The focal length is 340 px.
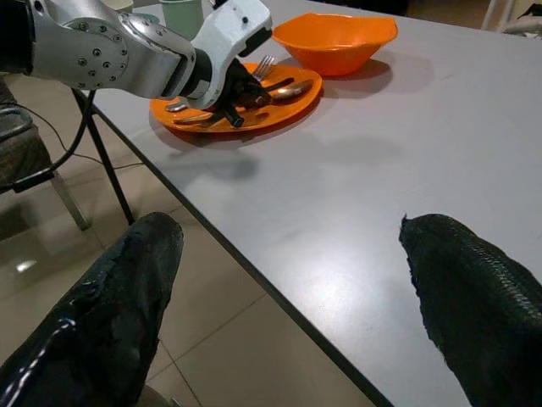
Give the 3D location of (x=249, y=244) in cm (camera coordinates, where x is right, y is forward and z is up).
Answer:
(-1.5, 25.7, -3.3)

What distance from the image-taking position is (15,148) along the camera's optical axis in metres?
1.020

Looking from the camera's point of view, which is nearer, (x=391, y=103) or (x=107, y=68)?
(x=107, y=68)

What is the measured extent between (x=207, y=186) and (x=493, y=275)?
0.871ft

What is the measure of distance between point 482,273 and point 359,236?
0.621 feet

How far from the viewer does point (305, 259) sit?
0.795 feet

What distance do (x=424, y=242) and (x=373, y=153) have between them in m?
0.258

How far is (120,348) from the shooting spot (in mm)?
64

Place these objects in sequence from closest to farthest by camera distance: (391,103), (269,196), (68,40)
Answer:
1. (68,40)
2. (269,196)
3. (391,103)

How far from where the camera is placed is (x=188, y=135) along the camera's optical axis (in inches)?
14.97

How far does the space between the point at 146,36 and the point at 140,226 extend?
0.231 m

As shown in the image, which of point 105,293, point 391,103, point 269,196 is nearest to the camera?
point 105,293

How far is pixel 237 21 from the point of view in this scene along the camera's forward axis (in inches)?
12.15

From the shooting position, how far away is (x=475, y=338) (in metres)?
0.068

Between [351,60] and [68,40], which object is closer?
[68,40]

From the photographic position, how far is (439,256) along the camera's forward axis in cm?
7.9

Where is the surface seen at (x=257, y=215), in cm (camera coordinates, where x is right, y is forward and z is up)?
(-1.0, 27.9, -1.3)

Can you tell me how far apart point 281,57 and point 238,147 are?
0.808 feet

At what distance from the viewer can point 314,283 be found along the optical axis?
0.744 ft

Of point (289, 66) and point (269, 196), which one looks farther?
point (289, 66)

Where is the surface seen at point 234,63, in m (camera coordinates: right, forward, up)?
(-0.036, 0.353, 0.140)

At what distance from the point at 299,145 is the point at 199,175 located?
104 millimetres

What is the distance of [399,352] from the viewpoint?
0.187m
